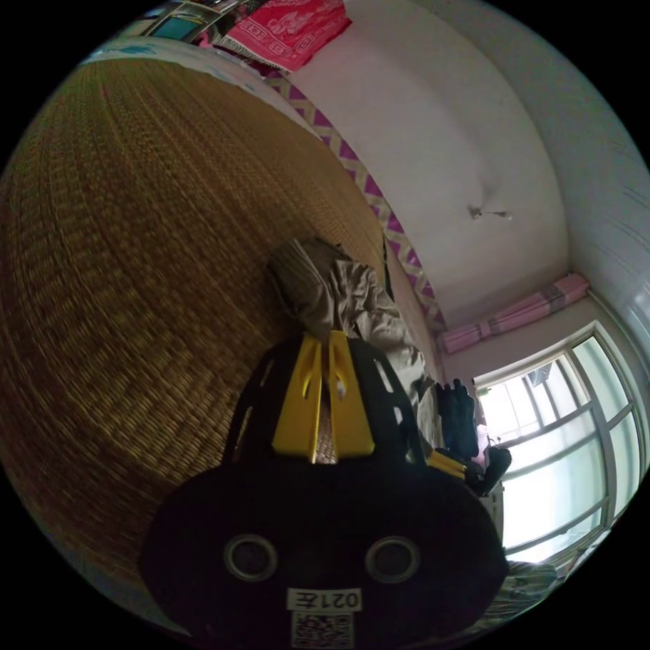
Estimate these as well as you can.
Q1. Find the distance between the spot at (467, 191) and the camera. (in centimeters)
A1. 152.6

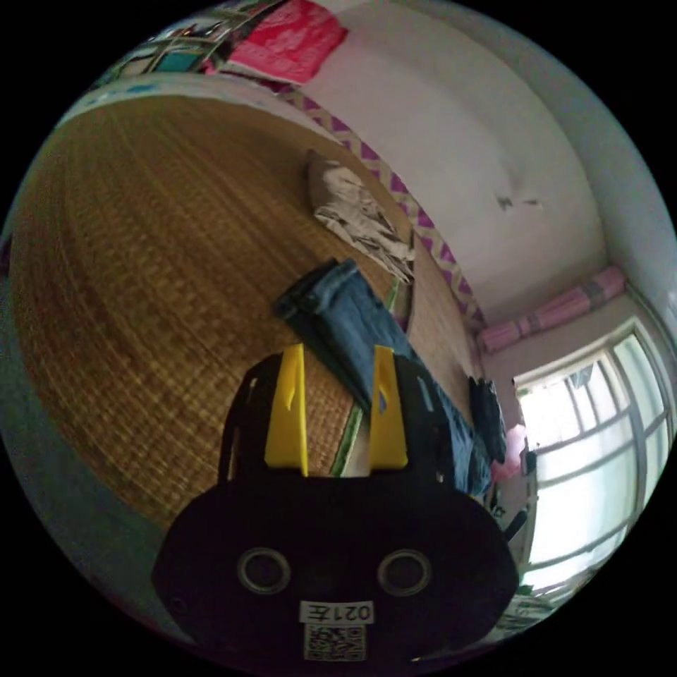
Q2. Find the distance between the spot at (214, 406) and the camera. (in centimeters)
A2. 16.6

